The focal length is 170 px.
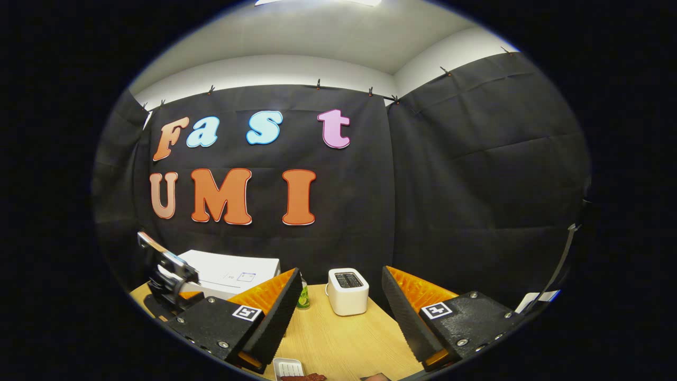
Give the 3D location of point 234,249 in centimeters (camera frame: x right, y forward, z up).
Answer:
(-51.1, 66.7, -30.6)

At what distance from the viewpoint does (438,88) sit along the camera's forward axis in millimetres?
649

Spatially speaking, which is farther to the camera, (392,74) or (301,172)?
(392,74)

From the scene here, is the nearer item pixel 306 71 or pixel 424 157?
pixel 424 157

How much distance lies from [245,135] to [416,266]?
1.18 metres

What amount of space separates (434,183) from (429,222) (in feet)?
0.71

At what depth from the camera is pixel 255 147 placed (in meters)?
0.73

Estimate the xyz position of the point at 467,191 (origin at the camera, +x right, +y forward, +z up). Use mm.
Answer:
(545, 569, 12)

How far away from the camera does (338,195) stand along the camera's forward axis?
0.84m

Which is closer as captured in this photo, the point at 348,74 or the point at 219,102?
the point at 219,102

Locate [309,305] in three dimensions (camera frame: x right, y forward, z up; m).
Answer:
(-0.122, 0.533, -0.508)

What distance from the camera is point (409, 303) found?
8.1cm

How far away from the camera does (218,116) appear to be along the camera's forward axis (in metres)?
0.65

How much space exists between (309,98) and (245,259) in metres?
0.99

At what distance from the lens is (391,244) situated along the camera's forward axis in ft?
2.99

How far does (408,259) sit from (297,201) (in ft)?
2.23

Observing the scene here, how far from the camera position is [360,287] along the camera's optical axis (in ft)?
1.62

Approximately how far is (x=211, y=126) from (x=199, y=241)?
678mm

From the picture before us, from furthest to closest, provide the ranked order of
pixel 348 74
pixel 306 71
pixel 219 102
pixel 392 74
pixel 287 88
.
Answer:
pixel 392 74 > pixel 348 74 > pixel 306 71 > pixel 287 88 > pixel 219 102

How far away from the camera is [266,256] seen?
715mm

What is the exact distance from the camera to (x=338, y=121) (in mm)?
870

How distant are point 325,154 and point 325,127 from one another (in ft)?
0.57

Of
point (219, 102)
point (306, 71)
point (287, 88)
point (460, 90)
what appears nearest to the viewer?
point (460, 90)
